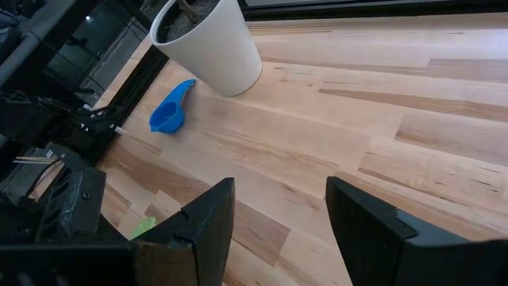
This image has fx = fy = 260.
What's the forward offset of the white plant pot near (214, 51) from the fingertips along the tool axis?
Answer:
Roughly 269 mm.
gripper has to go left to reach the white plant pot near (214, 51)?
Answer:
yes
